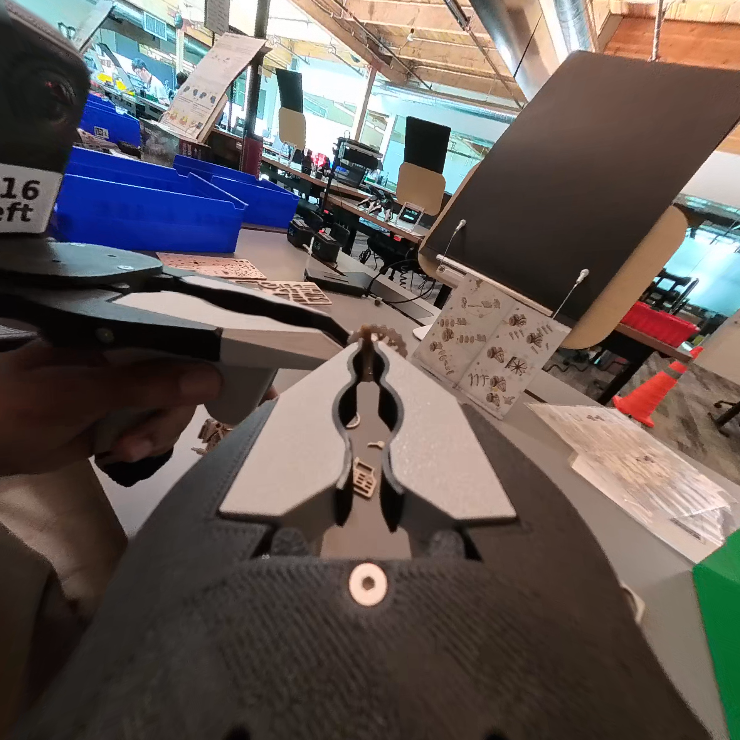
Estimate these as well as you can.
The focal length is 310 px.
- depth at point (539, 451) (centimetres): 43.7
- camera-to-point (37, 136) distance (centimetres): 12.2
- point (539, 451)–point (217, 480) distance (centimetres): 46.6
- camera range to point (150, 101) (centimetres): 386.9
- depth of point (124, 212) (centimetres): 48.2
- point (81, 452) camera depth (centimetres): 16.4
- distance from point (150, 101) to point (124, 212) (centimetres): 516.3
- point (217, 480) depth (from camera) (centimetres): 7.1
